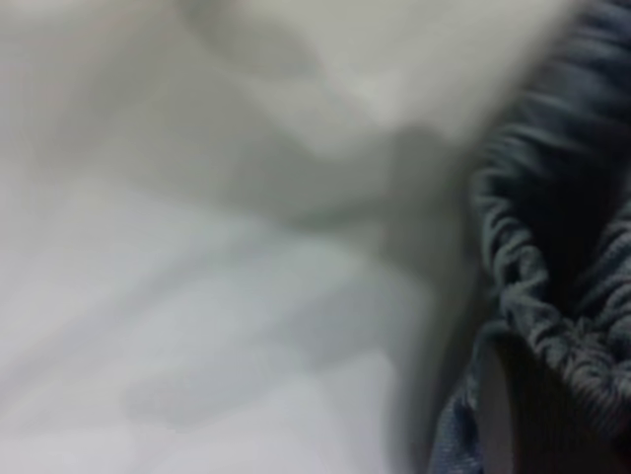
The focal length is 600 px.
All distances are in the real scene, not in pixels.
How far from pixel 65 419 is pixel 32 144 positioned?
0.052 m

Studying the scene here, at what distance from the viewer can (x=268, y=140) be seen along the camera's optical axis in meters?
0.099

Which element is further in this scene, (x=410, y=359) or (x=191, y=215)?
(x=410, y=359)

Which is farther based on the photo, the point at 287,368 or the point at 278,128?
the point at 287,368

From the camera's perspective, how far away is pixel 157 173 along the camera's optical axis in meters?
0.092

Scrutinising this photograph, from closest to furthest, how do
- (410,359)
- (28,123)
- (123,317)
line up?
(28,123) < (123,317) < (410,359)

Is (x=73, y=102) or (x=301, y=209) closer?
(x=73, y=102)

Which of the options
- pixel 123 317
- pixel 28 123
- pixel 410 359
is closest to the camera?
pixel 28 123

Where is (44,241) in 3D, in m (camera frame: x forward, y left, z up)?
(0.089, 0.041, 0.000)

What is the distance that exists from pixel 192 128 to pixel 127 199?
0.58 inches

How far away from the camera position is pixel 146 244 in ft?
0.321

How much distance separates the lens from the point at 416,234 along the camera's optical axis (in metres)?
0.129

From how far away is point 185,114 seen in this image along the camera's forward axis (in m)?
0.090

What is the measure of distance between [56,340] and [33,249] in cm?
1.8

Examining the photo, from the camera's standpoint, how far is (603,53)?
11.8 centimetres

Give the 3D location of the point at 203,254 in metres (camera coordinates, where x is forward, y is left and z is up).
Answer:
(0.104, 0.020, -0.002)

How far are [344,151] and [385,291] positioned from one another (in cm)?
3.9

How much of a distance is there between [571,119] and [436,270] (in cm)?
4.2

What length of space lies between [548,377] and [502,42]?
2.42 inches

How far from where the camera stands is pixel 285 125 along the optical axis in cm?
9.9

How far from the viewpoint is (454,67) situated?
0.109m

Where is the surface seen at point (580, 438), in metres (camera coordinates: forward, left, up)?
(0.090, -0.038, -0.029)

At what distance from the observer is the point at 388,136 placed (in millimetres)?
111
